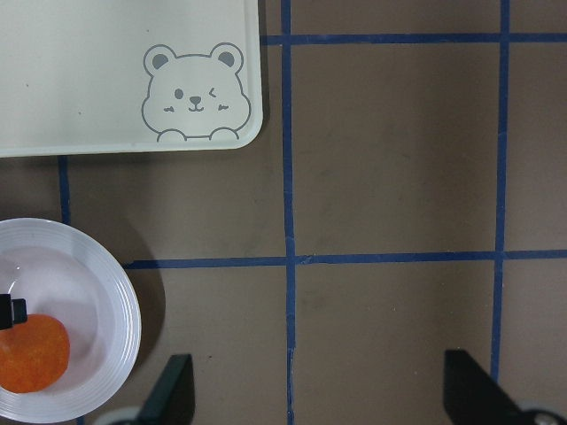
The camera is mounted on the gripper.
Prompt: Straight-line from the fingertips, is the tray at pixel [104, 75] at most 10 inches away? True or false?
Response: false

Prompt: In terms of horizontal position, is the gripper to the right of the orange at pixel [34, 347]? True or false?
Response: true

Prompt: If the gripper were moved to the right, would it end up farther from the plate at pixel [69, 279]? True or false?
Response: true

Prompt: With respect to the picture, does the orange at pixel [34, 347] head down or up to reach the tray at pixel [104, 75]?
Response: up

